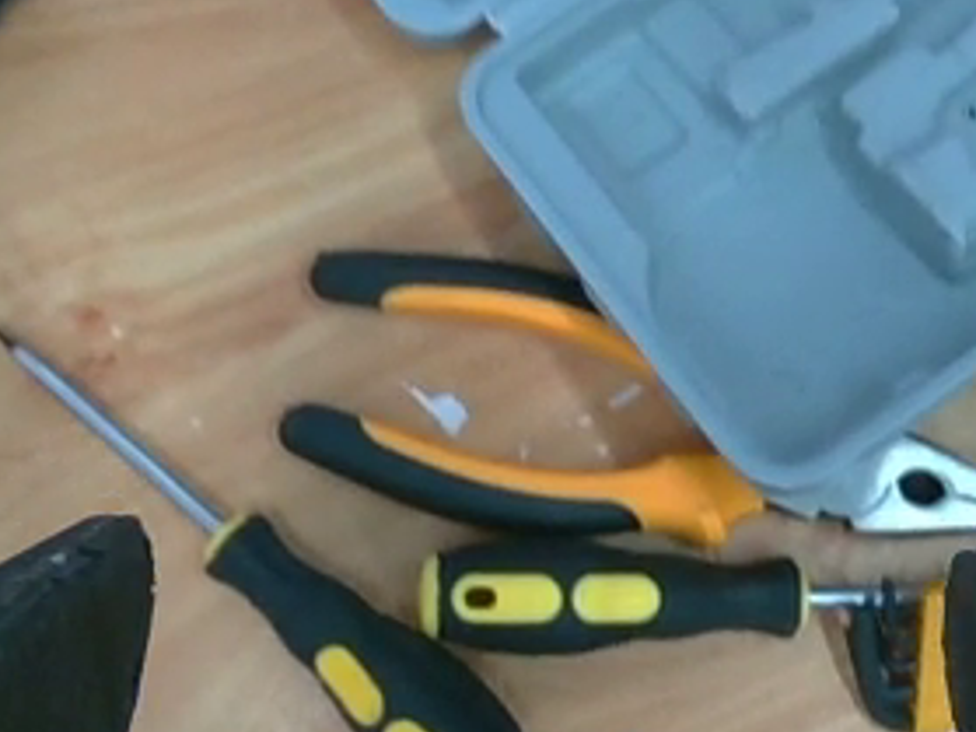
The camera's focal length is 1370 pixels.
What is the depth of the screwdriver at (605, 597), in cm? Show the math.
Actual size: about 10.2 cm
Edges: (421, 597), (886, 597)
Apparent size = 886 - 421 = 465 px
Distance from the camera = focal length * actual size / apparent size = 1370 * 10.2 / 465 = 30.1 cm
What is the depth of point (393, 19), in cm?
30.3
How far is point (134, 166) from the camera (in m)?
0.321
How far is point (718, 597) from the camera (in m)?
0.294
